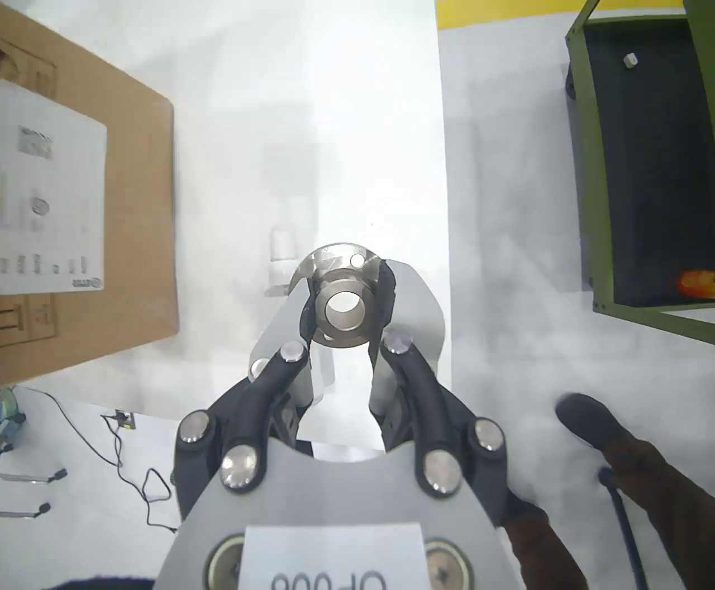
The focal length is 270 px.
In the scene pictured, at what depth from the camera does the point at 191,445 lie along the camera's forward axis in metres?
0.07

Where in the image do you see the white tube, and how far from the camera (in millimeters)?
(281, 252), 235 millimeters

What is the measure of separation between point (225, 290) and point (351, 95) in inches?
8.00

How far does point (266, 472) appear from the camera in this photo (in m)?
0.06

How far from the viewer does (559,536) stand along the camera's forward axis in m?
0.74

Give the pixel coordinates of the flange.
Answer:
(343,302)

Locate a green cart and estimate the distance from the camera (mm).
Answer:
(592, 185), 548 mm

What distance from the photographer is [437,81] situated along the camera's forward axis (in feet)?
0.62

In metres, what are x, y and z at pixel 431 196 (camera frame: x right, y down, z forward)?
(0.063, -0.067, 0.199)

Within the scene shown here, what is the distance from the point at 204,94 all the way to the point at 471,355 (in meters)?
0.83

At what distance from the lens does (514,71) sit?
2.244 ft

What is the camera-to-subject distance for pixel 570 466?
0.73 metres

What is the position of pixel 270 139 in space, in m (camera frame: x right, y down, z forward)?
(-0.066, -0.128, 0.231)

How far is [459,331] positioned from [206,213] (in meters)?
0.73

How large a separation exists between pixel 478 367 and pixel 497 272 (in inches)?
11.19

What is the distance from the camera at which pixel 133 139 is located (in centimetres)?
22.7

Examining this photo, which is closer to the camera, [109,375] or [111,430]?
[109,375]

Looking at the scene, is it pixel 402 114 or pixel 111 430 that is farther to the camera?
pixel 111 430

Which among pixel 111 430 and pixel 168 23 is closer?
pixel 168 23

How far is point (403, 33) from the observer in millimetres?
193
